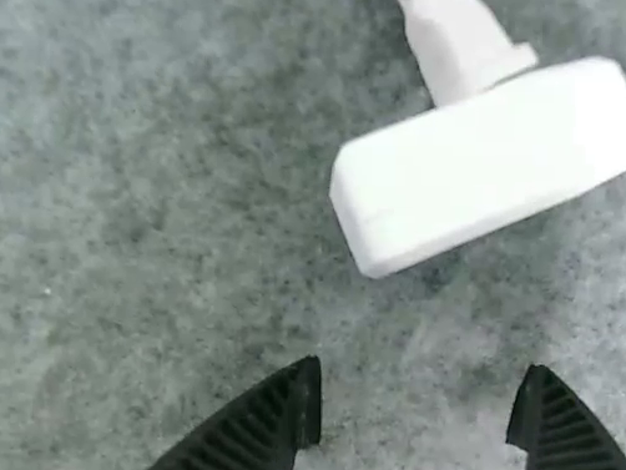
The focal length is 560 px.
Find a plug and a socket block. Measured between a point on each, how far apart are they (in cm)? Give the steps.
Plug: at (455, 31), depth ≈ 9.5 cm
Socket block: at (493, 161), depth ≈ 8.6 cm
Offset across the image ≈ 2.4 cm
Depth offset = 9.5 − 8.6 = 0.9 cm
Straight-line distance = √(offset across the image² + depth offset²) = √(2.4² + 0.9²) = 2.6 cm
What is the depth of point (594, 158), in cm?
8.7
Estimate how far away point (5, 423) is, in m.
0.131
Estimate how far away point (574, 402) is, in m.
0.110
